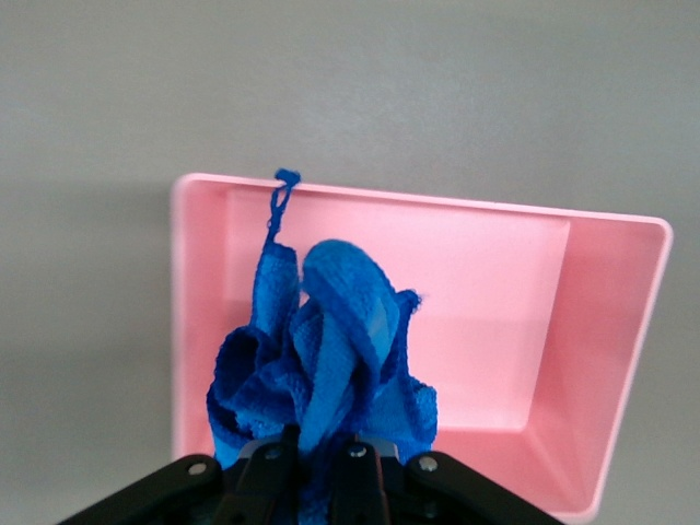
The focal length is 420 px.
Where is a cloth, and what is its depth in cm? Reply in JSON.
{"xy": [319, 365], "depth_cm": 12.6}
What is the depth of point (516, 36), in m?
0.335
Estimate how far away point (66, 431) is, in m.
0.388
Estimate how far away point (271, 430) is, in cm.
13.9
